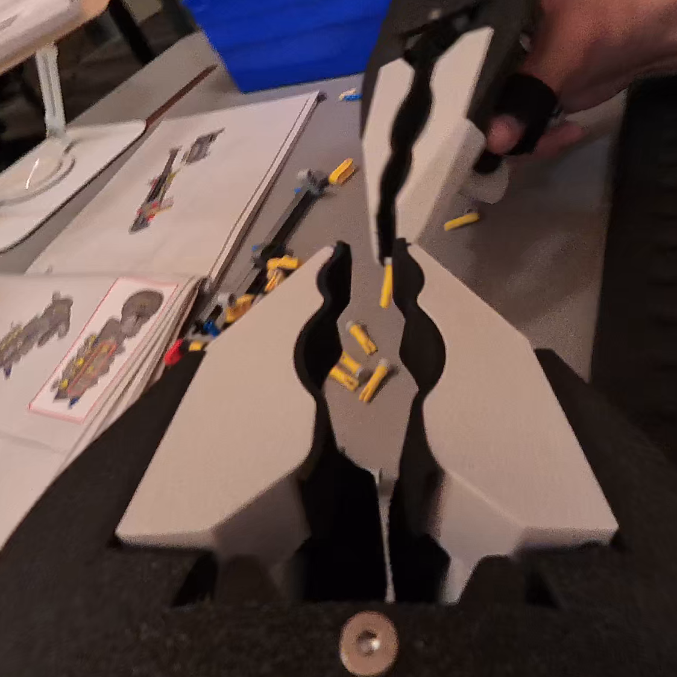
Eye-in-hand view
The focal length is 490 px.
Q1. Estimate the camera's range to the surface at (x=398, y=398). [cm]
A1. 22.9cm

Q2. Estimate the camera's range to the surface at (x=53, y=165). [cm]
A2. 54.3cm

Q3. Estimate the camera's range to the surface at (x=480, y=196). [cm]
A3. 22.1cm

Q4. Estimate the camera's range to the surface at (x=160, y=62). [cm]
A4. 72.8cm

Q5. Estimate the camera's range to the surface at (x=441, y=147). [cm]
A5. 18.9cm

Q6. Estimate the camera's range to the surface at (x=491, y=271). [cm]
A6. 25.7cm

